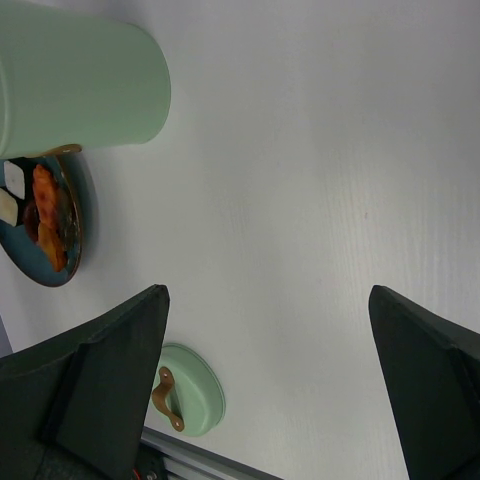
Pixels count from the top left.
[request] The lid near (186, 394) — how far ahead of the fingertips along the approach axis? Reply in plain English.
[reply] Roughly 65 millimeters.
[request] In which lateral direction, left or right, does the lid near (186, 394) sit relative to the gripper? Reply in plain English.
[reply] For the lid near (186, 394), it's left.
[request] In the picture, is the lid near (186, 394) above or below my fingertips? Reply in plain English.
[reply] In the picture, the lid near (186, 394) is below the fingertips.
